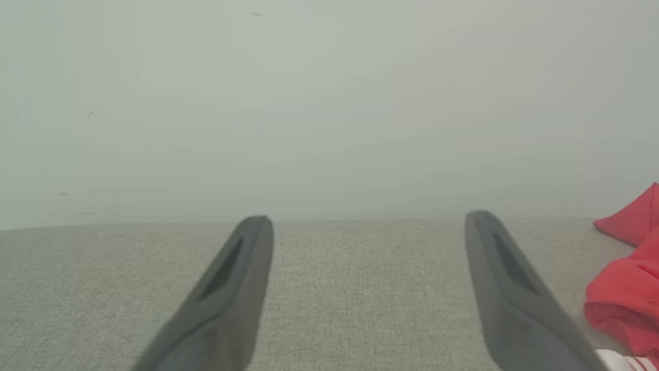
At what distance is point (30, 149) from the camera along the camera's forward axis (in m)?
0.640

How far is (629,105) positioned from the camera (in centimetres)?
57.5

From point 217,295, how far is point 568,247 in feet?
1.251

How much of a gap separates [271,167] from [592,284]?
432 millimetres

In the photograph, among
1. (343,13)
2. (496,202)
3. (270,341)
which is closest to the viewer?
(270,341)

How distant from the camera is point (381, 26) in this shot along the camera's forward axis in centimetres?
55.5

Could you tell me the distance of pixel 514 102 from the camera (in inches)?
22.92

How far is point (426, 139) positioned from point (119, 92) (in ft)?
1.215

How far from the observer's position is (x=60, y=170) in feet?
2.138

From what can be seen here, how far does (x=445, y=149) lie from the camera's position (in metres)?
0.612

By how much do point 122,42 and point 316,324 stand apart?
43.0 centimetres

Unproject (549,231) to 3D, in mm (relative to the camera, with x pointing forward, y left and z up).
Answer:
(426, -201, -42)

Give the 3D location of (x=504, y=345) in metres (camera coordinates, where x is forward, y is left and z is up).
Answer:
(0.077, -0.029, -0.026)

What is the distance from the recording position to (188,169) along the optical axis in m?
0.641

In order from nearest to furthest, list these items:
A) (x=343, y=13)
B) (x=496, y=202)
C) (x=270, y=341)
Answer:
(x=270, y=341)
(x=343, y=13)
(x=496, y=202)

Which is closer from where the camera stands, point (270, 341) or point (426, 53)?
point (270, 341)

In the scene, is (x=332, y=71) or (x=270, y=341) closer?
(x=270, y=341)

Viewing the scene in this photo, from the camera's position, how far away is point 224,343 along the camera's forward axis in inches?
3.15

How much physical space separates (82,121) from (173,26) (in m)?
0.169

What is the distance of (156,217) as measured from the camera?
2.211 feet

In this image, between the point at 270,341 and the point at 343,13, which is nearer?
the point at 270,341

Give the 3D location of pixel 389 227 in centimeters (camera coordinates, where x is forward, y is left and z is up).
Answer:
(44.3, -5.5, -3.9)

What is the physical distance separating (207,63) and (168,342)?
0.546m
